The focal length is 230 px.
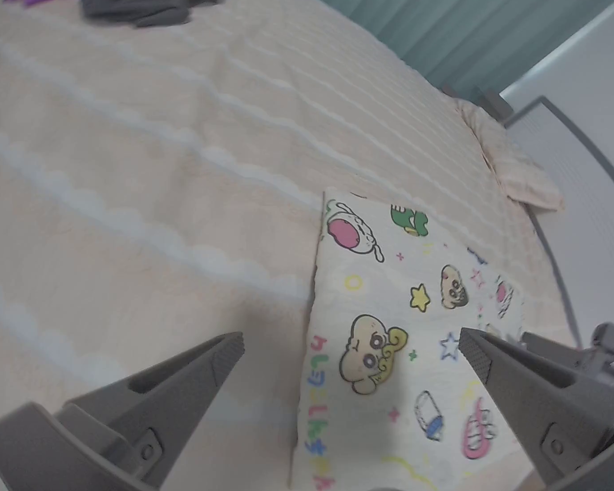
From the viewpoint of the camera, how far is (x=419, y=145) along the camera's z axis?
372 mm

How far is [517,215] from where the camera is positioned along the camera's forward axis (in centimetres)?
57.3

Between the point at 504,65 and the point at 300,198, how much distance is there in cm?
181.3

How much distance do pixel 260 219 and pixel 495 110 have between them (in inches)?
64.17

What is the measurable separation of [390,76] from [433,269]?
636 mm

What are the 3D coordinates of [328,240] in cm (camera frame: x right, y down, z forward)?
(1.4, -0.3, 16.0)

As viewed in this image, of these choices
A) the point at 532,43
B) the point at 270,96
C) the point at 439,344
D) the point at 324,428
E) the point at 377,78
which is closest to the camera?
the point at 324,428

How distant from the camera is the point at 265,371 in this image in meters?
0.126

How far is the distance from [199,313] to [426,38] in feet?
5.244

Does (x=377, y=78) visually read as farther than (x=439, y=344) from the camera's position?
Yes

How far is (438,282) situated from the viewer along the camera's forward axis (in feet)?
0.577

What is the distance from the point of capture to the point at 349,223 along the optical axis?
0.559 feet

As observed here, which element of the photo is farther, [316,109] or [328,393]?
[316,109]

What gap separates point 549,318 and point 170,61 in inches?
34.14

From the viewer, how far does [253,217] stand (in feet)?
0.538

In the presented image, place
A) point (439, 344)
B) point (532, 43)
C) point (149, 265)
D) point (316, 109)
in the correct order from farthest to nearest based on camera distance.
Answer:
point (532, 43) → point (316, 109) → point (439, 344) → point (149, 265)

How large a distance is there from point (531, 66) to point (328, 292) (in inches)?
76.46

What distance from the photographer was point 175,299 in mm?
122

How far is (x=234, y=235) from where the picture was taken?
0.152 meters

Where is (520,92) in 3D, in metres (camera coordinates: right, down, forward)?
(1.313, -0.958, 0.857)

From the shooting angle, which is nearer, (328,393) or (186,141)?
(328,393)

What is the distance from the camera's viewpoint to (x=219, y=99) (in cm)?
19.1

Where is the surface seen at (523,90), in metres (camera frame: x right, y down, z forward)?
(1.318, -0.960, 0.840)
